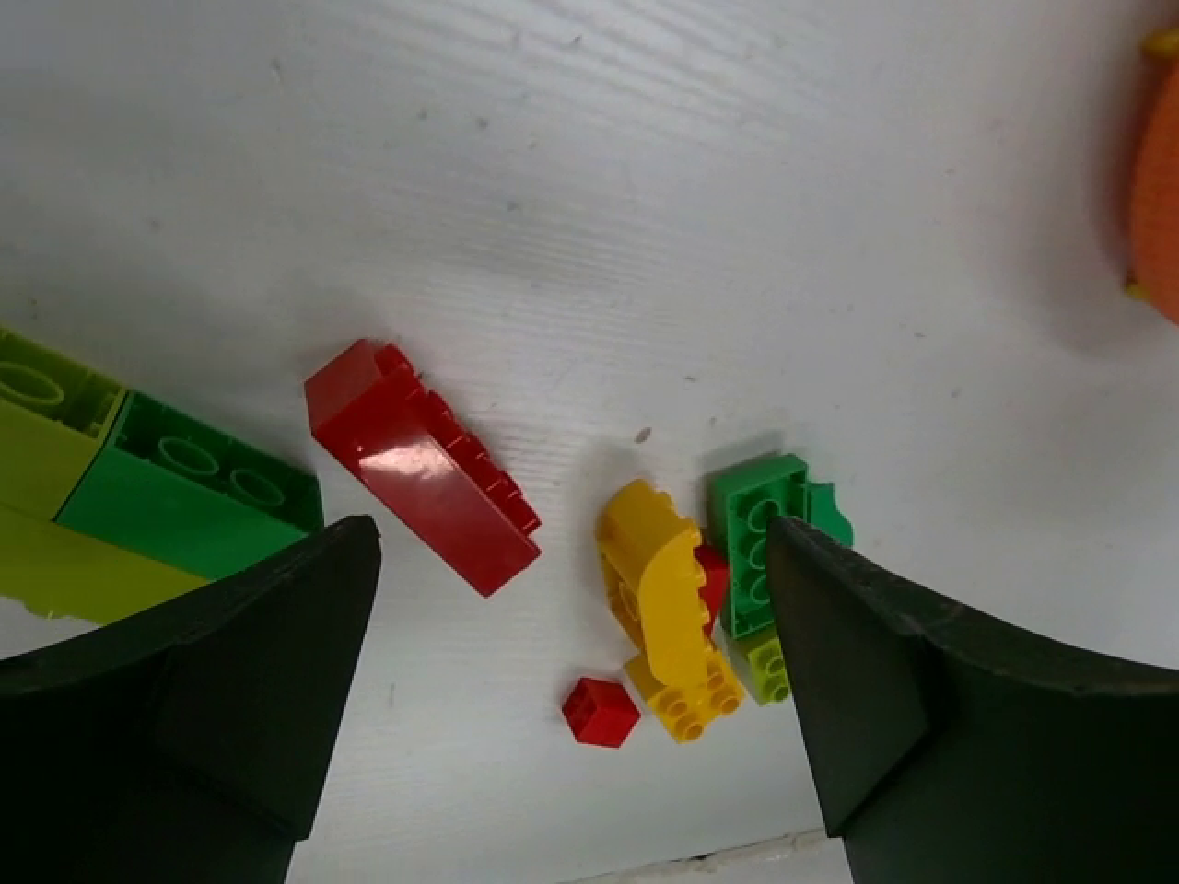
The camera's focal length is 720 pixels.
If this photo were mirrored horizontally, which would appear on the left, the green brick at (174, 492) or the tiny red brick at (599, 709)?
the tiny red brick

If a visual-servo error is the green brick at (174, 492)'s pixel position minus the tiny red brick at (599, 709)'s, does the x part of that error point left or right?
left

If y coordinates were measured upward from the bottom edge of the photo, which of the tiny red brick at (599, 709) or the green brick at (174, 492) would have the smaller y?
the tiny red brick

